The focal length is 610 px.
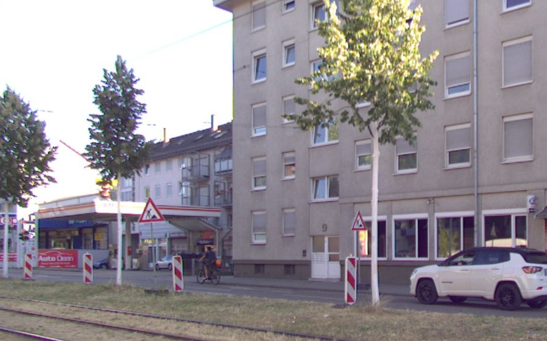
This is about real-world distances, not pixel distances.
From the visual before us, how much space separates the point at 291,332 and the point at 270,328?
744mm

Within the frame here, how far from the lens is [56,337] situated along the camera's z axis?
35.0 ft

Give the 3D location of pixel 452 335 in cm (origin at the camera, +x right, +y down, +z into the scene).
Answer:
(286, 256, 927)

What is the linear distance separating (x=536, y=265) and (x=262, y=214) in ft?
60.3

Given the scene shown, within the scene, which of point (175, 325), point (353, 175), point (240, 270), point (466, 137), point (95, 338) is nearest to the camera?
point (95, 338)

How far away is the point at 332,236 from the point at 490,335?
18365mm

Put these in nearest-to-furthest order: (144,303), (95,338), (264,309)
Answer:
(95,338) < (264,309) < (144,303)

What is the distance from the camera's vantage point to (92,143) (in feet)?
66.4

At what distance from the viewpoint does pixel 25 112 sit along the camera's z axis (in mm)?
29204

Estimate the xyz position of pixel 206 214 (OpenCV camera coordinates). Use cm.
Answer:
(-570, 380, 5419)

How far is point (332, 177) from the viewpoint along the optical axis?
28.0 m

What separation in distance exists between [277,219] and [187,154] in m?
35.0

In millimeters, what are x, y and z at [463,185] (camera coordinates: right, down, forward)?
(7213, 505, 22436)

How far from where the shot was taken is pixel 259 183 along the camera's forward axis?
31.8 metres

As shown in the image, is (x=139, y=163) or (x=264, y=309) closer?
(x=264, y=309)

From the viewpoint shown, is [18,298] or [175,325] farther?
[18,298]

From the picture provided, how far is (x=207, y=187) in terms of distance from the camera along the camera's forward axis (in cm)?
6175

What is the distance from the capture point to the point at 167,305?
52.7 feet

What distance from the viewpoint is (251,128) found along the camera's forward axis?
3244 centimetres

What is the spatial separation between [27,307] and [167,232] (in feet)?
167

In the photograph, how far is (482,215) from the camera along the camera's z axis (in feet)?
71.3

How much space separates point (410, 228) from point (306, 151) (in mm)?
6260

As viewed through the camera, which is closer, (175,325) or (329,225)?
(175,325)
